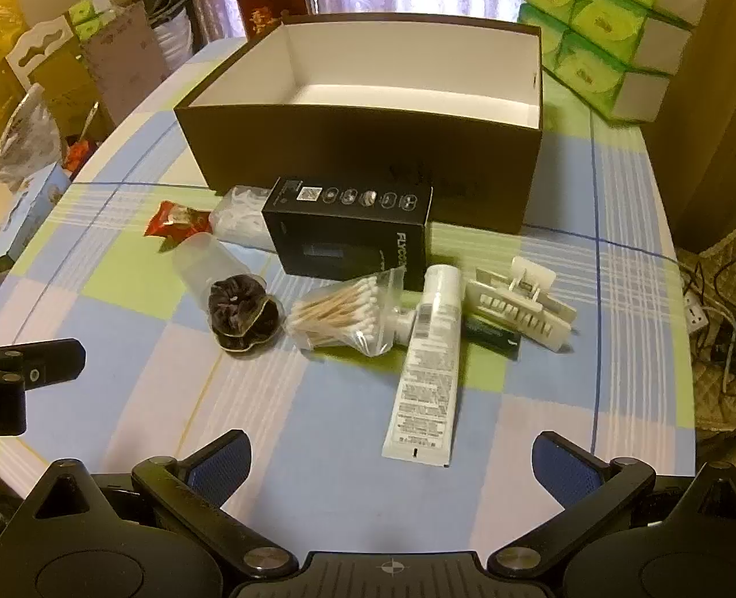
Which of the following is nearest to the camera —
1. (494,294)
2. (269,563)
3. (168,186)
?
(269,563)

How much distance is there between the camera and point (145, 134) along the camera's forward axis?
0.57m

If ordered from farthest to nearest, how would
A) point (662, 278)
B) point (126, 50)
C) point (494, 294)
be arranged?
1. point (126, 50)
2. point (662, 278)
3. point (494, 294)

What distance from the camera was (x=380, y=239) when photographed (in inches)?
12.36

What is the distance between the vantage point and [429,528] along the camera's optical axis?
0.810ft

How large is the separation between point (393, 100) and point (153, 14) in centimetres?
133.8

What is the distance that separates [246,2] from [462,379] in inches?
23.32

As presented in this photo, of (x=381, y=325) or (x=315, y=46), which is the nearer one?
(x=381, y=325)

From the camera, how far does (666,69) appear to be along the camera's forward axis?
39.2 centimetres

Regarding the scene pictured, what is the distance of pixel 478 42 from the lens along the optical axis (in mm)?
446

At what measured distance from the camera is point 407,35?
468 millimetres

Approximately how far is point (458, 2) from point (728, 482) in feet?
5.31

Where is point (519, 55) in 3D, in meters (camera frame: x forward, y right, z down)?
(0.441, 0.178, -0.301)

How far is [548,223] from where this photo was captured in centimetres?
38.4

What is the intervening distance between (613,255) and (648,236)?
5.8 cm

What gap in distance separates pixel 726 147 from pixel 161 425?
40.01 inches

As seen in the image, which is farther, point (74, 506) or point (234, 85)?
point (234, 85)

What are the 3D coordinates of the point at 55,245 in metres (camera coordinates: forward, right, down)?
(0.460, -0.417, -0.080)

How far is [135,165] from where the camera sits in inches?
20.72

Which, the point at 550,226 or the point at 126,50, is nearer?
the point at 550,226

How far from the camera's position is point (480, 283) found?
31.5cm

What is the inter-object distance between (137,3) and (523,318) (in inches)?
62.15

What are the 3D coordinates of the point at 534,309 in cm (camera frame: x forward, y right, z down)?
(28.6, 11.6, 0.7)
